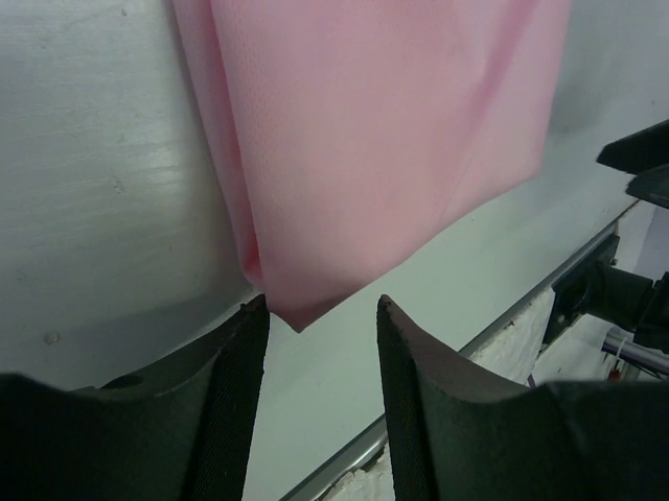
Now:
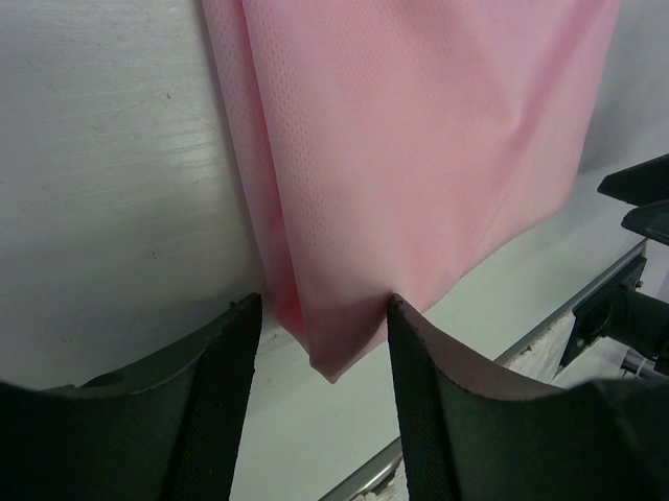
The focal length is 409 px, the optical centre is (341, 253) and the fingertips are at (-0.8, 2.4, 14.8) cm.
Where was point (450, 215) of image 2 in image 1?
[421, 165]
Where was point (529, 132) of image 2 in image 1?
[496, 82]
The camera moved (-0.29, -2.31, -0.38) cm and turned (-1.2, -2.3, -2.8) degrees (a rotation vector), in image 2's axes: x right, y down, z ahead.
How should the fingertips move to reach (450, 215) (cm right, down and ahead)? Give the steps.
In image 1: (421, 165)
Lens distortion: small
With the camera's turn undone = (421, 165) rotated by (1.2, 2.3, 2.8) degrees = (443, 160)
Shift in y = 160 - 215 = -55 px
Pixels from centre = 160 - 253 = -93 px
Depth = (focal length * move down - pixels from centre * move ahead) / shift = (409 * (-2.31) - (-93) * (-0.38)) / (-55) = (-944.79 - 35.34) / (-55) = -980.13 / (-55) = 17.8 cm
Right of the camera = (x - centre x) * depth / focal length = (450 - 341) * 17.8 / 409 = 4.7 cm
Down from the camera = (y - centre y) * depth / focal length = (215 - 253) * 17.8 / 409 = -1.7 cm
From the fingertips = (right, down, depth) - fingertips = (4.7, -1.7, 17.8) - (-0.8, 2.4, 14.8) = (5.5, -4.1, 3.0) cm
If I closed now, would that point be between the fingertips? no
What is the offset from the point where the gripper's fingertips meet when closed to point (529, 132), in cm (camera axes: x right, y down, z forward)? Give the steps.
In image 1: (496, 82)
Lens distortion: small
With the camera's turn undone = (496, 82) rotated by (1.2, 2.3, 2.8) degrees = (525, 77)
Shift in y = 77 - 132 = -55 px
Pixels from centre = 77 - 253 = -176 px
Depth = (focal length * move down - pixels from centre * move ahead) / shift = (409 * (-2.31) - (-176) * (-0.38)) / (-55) = (-944.79 - 66.88) / (-55) = -1011.67 / (-55) = 18.4 cm
Right of the camera ≈ 8.6 cm
Down from the camera ≈ -5.5 cm
From the fingertips = (right, down, depth) - fingertips = (8.6, -5.5, 18.4) - (-0.8, 2.4, 14.8) = (9.4, -7.9, 3.6) cm
If I closed now, would that point be between the fingertips? no
